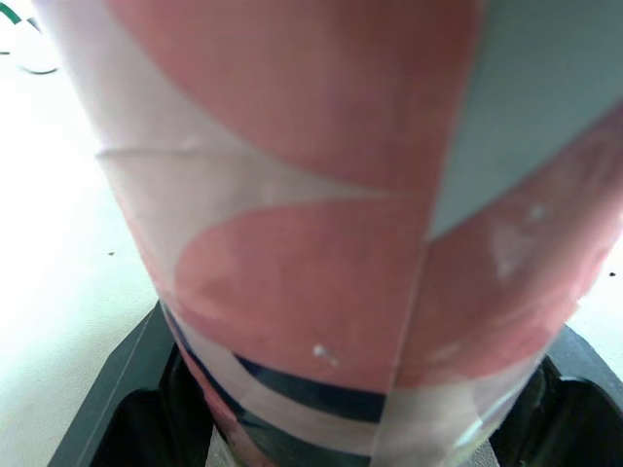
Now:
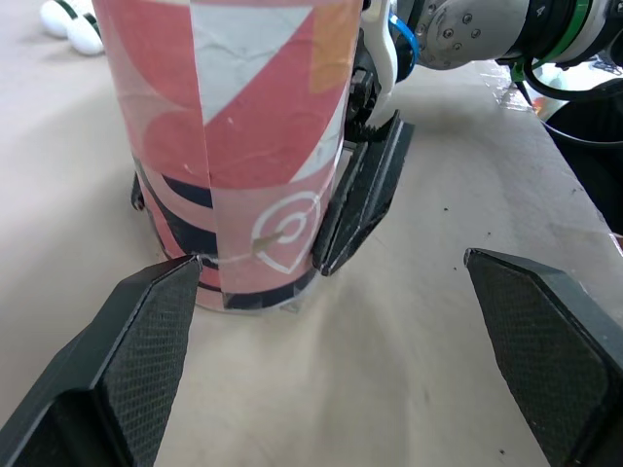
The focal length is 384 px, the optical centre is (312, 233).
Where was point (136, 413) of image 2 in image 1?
on the gripper
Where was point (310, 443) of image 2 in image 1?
out of view
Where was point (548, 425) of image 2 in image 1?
on the gripper
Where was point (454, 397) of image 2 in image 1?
out of view
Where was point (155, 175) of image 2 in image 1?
moved
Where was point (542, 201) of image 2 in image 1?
out of view
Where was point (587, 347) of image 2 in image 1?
on the gripper
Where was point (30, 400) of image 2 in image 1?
on the gripper
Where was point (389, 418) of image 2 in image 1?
out of view
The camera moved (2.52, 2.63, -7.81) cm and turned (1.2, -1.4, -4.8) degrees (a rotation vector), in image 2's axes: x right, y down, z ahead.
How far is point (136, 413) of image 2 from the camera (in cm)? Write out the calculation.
Match in image 1: it moves with the camera, so can't triangulate
Depth by eye ≈ 6.4 cm
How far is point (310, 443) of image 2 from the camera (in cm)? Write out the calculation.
Match in image 1: out of view, so can't triangulate
Depth by eye ≈ 10.7 cm
